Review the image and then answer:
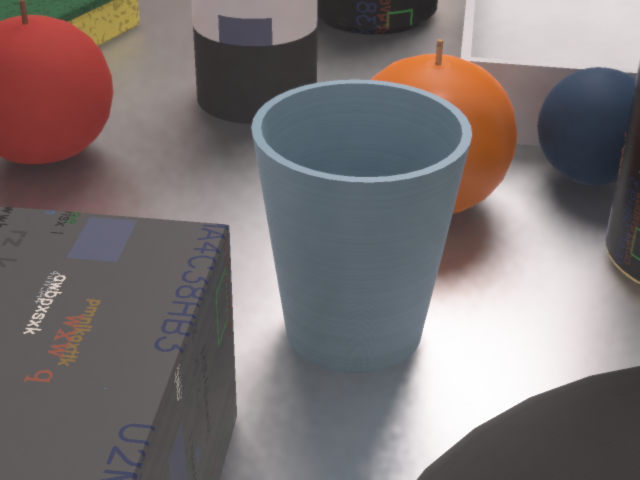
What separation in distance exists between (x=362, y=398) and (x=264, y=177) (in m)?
0.080

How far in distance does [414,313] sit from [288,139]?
7.2 centimetres

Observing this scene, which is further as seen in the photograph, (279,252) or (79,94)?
(79,94)

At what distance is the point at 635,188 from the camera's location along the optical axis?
38.9cm

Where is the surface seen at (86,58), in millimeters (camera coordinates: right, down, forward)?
(-99, -77, 452)

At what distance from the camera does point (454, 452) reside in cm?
31.0

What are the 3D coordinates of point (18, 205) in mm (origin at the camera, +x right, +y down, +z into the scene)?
(-126, -14, 449)

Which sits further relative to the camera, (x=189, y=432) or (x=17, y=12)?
(x=17, y=12)

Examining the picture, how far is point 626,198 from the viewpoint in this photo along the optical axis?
0.395 meters

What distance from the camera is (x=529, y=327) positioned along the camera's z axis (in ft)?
1.261

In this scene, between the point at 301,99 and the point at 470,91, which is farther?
the point at 470,91

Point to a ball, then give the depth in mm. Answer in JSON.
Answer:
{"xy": [587, 124], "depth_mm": 437}

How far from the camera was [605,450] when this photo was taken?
1.039 ft

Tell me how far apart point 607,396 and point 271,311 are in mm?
124

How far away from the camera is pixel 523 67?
0.478 meters

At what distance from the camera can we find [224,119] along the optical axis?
0.515 metres

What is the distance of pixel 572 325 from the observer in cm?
38.6

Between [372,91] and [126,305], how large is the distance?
13.4 centimetres
